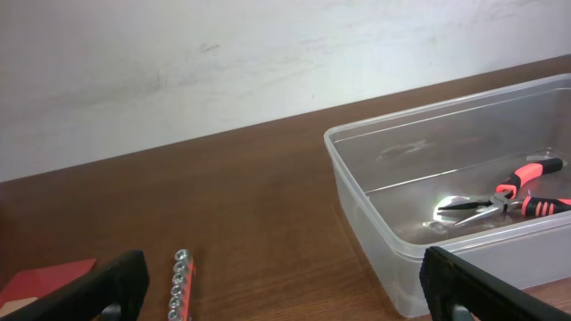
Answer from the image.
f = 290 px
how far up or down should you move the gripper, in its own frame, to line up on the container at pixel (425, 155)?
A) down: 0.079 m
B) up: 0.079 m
A
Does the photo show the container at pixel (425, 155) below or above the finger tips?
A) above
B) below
A
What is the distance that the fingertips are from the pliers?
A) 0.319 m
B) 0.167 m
A
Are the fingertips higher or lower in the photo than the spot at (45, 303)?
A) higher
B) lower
A
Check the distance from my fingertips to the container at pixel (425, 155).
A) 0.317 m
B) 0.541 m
A
